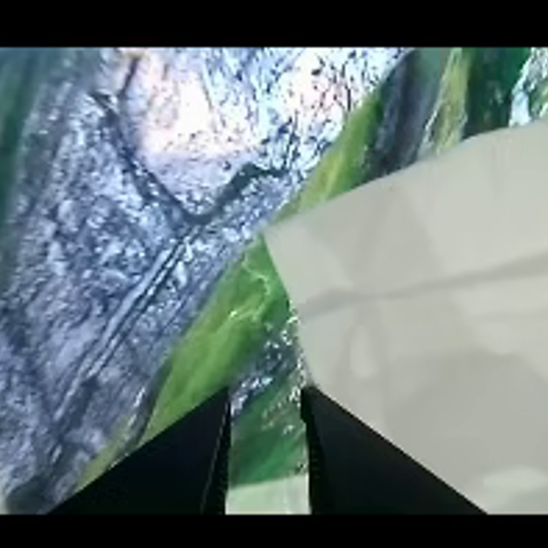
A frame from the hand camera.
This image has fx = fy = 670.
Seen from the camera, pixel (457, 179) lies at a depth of 13 inches.
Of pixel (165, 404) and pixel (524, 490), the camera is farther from pixel (165, 404).
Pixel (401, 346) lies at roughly 14 inches from the camera.
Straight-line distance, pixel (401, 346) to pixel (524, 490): 4 inches.
